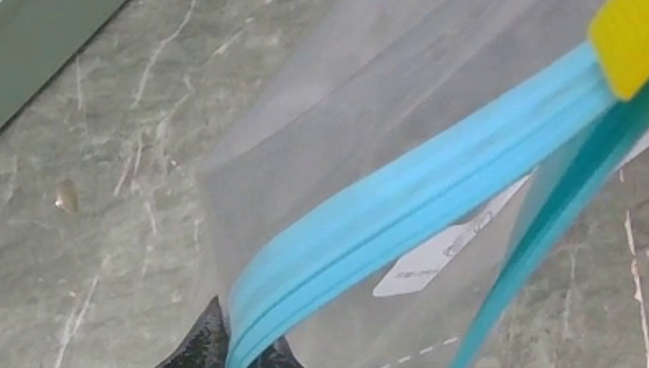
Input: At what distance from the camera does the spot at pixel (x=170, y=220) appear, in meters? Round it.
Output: 0.41 m.
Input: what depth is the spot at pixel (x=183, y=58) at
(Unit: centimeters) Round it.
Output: 43 cm.
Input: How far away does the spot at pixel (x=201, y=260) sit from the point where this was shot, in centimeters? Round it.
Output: 40 cm.
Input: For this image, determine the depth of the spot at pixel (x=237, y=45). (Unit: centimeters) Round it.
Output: 44 cm.
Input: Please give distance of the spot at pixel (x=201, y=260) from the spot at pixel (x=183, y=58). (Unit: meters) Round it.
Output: 0.13 m.
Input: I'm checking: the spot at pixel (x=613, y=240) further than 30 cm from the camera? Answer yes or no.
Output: Yes.
